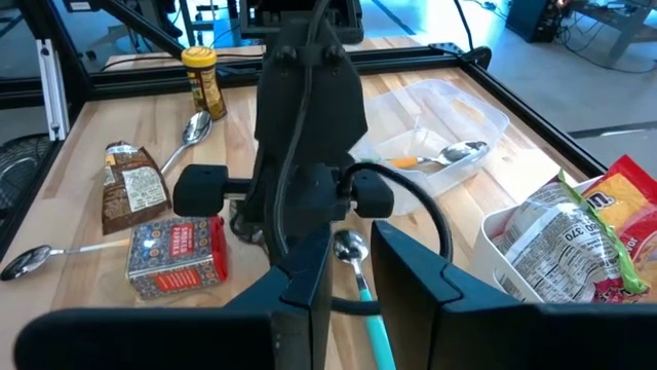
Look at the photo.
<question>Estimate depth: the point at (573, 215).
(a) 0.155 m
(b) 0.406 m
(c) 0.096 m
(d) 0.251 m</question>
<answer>d</answer>
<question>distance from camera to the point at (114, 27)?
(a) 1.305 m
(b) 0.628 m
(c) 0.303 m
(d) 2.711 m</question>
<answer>d</answer>
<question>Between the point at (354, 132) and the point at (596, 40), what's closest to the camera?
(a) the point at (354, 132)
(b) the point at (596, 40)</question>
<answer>a</answer>
